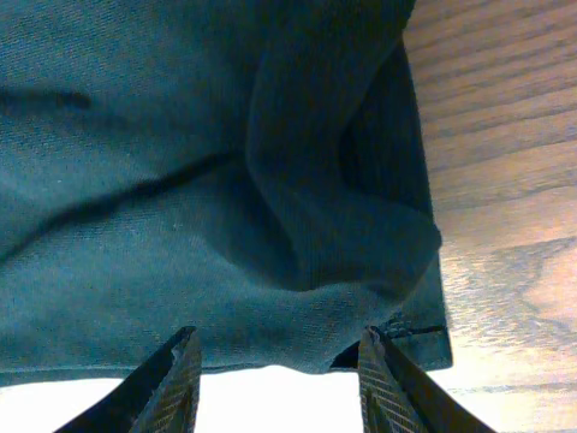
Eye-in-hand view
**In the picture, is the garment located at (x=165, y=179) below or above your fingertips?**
The garment located at (x=165, y=179) appears above the fingertips in the picture.

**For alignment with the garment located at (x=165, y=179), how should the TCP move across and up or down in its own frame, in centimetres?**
The sideways and vertical offset from the gripper's axis to the garment located at (x=165, y=179) is 3.7 cm left and 2.9 cm up.

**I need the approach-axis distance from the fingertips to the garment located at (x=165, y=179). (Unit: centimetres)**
4.6 cm in the pointing direction.

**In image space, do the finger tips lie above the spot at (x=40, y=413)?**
Yes.

